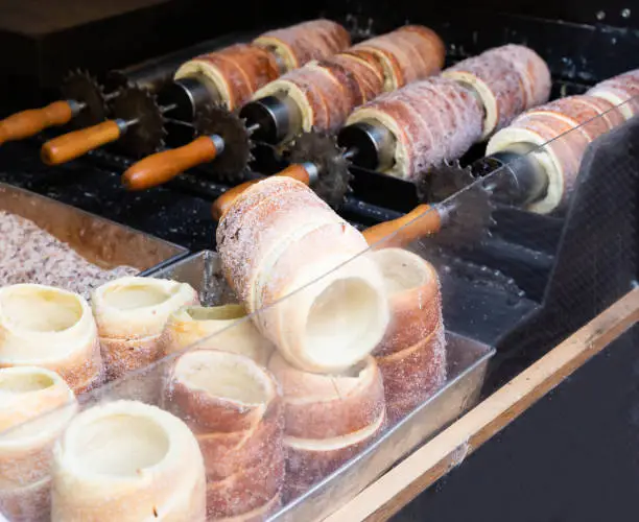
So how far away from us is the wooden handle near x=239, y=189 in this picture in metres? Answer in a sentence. The depth is 1.143 m.
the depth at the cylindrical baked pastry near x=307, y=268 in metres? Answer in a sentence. The camera is 0.853 m from the cylindrical baked pastry near x=307, y=268.
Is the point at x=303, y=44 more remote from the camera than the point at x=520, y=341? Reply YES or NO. YES
